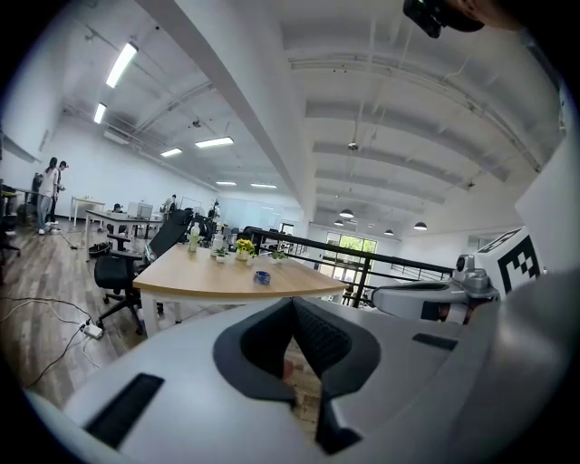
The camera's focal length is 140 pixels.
For this image, determine the depth of the surface at <295, 168>. -> approx. 2.74 m
The surface at <256, 221> is how far from the surface at <380, 180>? -> approx. 5.09 m
What's the range from the camera to the surface at <312, 130>? -> approx. 2.88 m
Depth of the surface at <256, 221> from the viewer? -> approx. 5.63 m
